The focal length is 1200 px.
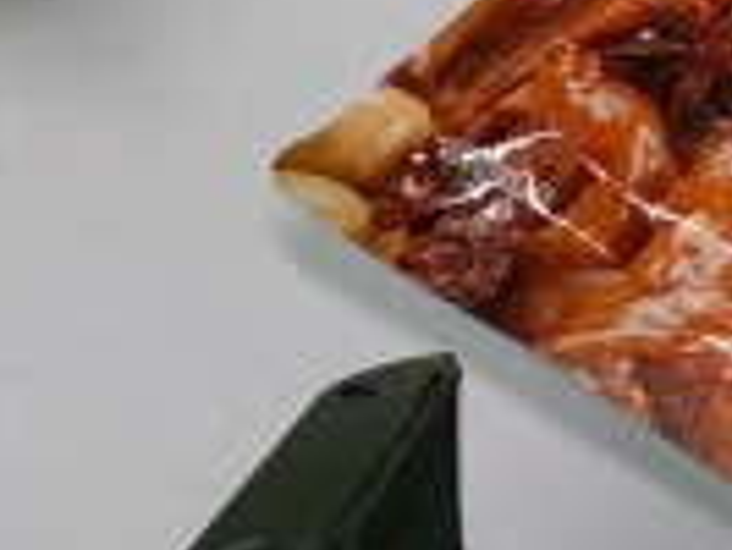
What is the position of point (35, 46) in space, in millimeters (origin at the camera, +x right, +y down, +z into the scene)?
(-69, -50, 293)

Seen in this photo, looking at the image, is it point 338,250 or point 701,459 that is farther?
point 338,250

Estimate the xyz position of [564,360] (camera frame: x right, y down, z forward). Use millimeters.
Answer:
(27, 12, 162)

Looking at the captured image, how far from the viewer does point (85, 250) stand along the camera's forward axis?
0.782ft

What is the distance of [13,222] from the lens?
0.829 ft

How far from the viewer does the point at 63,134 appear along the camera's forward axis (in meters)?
0.265

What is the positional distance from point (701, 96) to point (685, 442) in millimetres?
59

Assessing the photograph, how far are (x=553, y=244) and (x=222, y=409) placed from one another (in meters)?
0.059

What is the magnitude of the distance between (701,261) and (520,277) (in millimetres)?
28

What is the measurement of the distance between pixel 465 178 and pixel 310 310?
0.110ft

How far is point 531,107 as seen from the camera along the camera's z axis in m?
0.194

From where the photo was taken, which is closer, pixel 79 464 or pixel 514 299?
pixel 514 299

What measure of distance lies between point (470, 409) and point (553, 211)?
0.105 ft

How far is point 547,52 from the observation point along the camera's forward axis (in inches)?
7.88

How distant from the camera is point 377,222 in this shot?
0.637 feet

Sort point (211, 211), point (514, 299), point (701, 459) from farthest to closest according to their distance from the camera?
point (211, 211), point (514, 299), point (701, 459)

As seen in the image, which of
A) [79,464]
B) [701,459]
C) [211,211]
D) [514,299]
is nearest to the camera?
[701,459]

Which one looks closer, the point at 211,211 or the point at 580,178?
the point at 580,178

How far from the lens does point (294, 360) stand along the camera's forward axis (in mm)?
197

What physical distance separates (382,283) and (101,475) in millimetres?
53

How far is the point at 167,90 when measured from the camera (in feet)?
0.854

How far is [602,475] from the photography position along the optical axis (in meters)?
0.158

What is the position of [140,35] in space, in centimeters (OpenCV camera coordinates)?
(-4.5, -5.0, 27.7)
